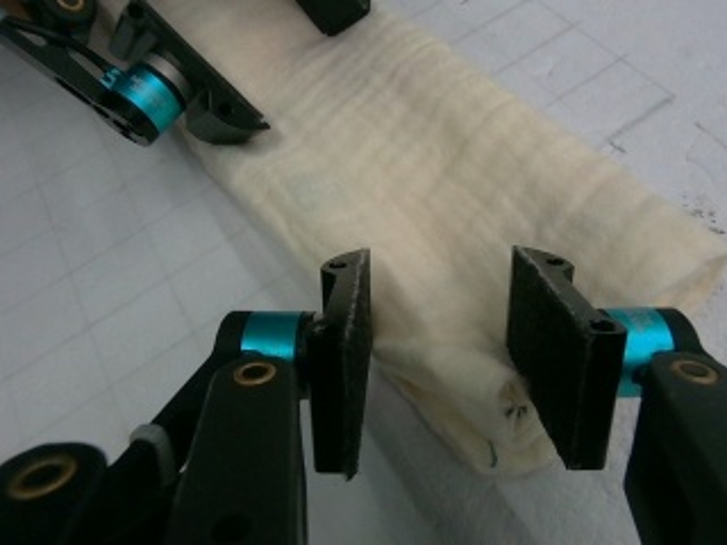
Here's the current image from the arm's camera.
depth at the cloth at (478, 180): 4.4 in.
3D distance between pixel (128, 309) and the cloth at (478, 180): 3.8 in.
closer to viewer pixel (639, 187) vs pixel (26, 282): Pixel (639, 187).
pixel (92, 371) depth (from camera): 5.0 in.
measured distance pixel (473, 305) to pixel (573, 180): 1.3 in.
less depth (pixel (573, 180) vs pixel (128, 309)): Pixel (573, 180).
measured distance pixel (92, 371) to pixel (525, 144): 4.7 in.
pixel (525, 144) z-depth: 4.3 in.
